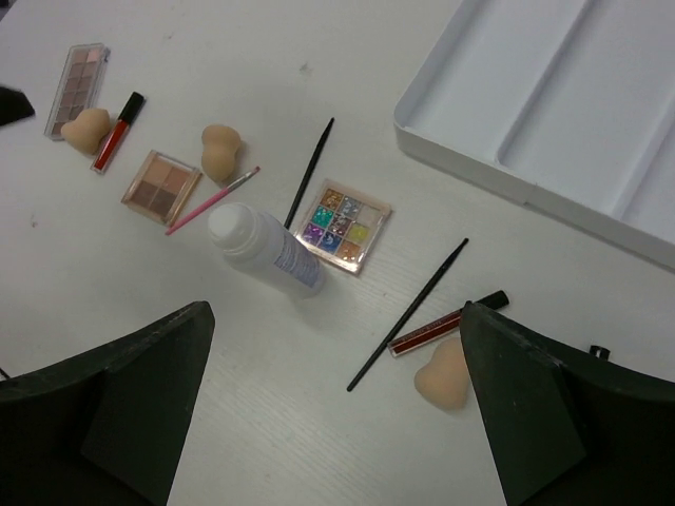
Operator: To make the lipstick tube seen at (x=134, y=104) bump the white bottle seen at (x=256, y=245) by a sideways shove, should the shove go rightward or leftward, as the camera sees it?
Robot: rightward
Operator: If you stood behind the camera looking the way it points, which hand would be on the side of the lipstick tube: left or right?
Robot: left
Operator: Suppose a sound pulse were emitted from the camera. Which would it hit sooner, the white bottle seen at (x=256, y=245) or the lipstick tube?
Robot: the white bottle
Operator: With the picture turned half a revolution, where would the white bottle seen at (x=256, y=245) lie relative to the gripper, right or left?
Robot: right
